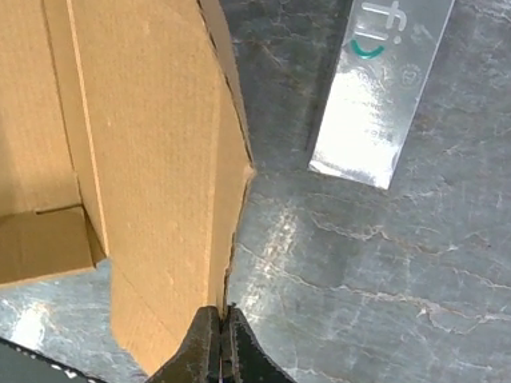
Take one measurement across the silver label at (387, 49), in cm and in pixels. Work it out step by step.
Physical size ~ 4.1 cm
Edges: (345, 35), (429, 63)
Size in the image = sqrt((429 - 345)**2 + (63 - 35)**2) = 89 px
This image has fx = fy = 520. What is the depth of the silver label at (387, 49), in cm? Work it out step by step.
Depth = focal length * physical size / size in the image = 520 * 4.1 / 89 = 24.0 cm
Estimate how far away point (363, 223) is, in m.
0.313
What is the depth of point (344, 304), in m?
0.336
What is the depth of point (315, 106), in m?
0.289
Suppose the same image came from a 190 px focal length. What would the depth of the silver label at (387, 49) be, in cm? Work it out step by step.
Depth = focal length * physical size / size in the image = 190 * 4.1 / 89 = 8.8 cm
